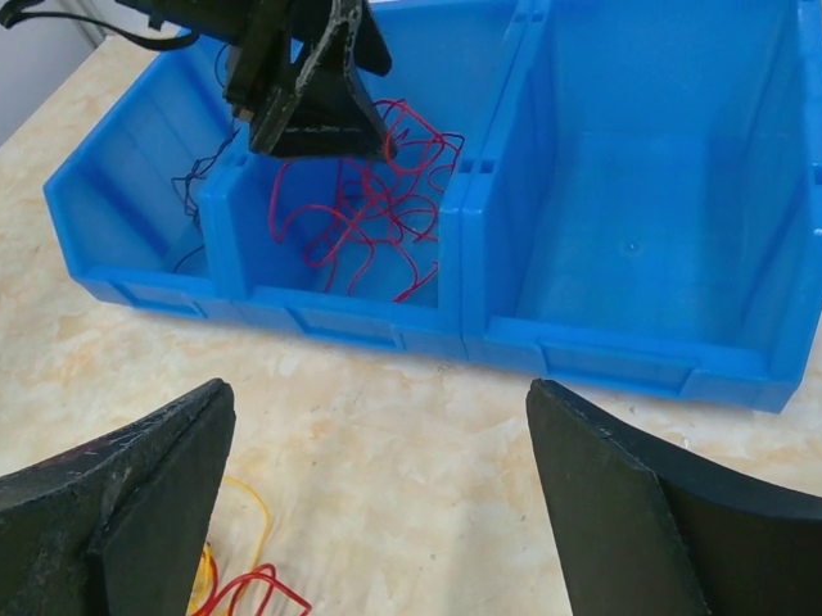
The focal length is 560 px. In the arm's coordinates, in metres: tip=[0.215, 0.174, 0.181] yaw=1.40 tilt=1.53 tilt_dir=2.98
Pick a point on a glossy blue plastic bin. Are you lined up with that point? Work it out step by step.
Glossy blue plastic bin: pixel (636, 249)
Going straight down, the gripper lands at: (476, 555)
Error right in the image ~ 0.122 m
Error up in the image ~ 0.176 m
Image right, in the arm's axes = (cos(yaw), sin(yaw)) = (cos(1.40), sin(1.40)) = (0.170, 0.985)
Image up, in the arm's axes = (-sin(yaw), cos(yaw)) = (-0.985, 0.170)
Move = error right * image right + error up * image up = 0.122 * (0.170, 0.985) + 0.176 * (-0.985, 0.170) = (-0.153, 0.150) m
Target = tip + move = (0.215, 0.174) + (-0.153, 0.150) = (0.062, 0.324) m
Length of the move = sqrt((-0.153)**2 + 0.150**2) = 0.214 m
Lined up (within 0.02 m)? 0.214 >= 0.02, so no
